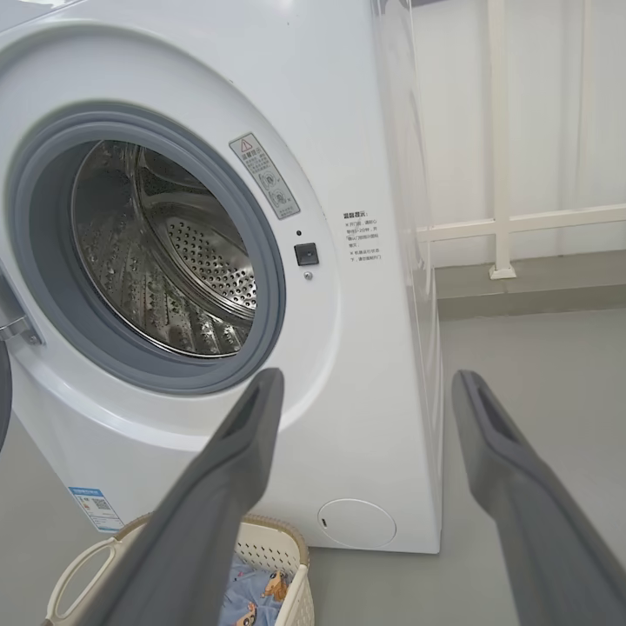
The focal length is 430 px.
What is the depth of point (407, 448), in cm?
47.4
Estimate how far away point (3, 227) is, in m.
0.462
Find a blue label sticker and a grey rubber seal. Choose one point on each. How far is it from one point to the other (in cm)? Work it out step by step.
Blue label sticker: pixel (90, 498), depth ≈ 65.4 cm
Grey rubber seal: pixel (133, 359), depth ≈ 53.7 cm
Gap in the image plane ≈ 26.5 cm
Depth gap = 65.4 − 53.7 = 11.7 cm
Distance = √(gap in the image plane² + depth gap²) = √(26.5² + 11.7²) = 29.0 cm
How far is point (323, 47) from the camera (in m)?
0.310
